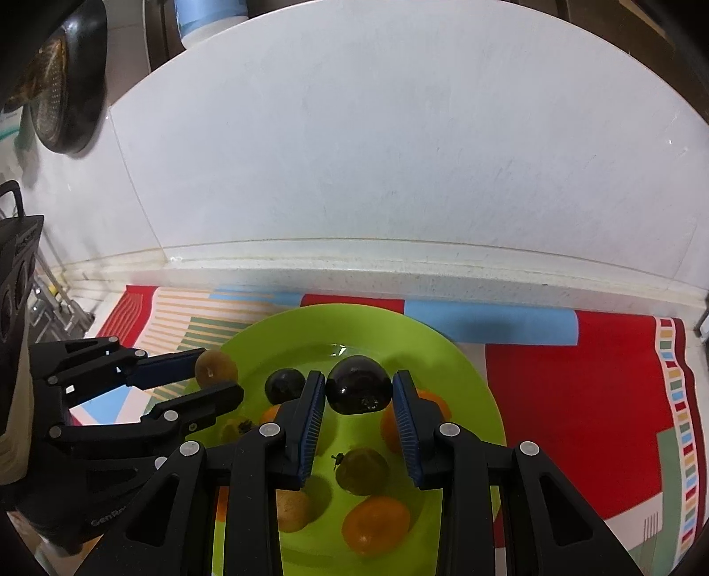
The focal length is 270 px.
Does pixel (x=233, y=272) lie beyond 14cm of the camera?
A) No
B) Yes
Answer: B)
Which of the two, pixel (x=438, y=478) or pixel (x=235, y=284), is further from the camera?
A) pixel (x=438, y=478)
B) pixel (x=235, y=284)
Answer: B)
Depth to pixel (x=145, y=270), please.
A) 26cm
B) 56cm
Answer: A)
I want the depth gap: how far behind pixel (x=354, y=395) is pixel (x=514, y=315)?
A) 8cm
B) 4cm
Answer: A)
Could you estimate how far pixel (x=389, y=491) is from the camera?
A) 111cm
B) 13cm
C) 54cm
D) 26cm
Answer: B)
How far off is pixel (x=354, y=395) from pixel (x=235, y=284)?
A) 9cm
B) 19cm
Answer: B)
